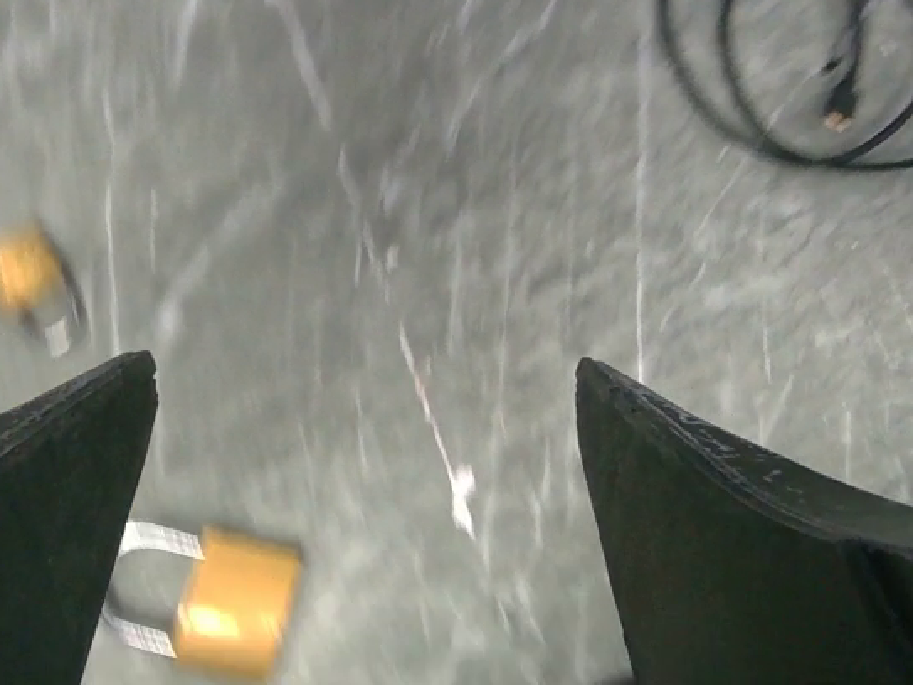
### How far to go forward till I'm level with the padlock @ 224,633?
9 mm

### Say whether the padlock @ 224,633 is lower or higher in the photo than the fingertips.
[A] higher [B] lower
[B]

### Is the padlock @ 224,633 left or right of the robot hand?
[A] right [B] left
[B]

